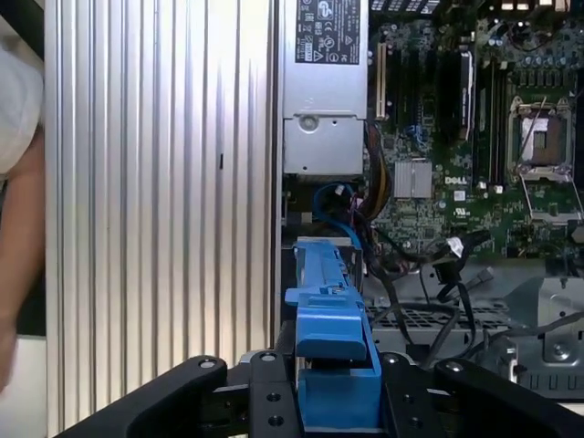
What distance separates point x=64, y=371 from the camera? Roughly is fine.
46 cm or so.

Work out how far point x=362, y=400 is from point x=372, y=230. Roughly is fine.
Roughly 34 cm in a straight line.

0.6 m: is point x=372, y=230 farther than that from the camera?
No

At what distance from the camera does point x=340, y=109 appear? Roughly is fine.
I'd say 28 cm.

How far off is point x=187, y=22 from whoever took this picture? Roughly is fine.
The depth is 44 cm.

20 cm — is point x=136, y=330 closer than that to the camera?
No

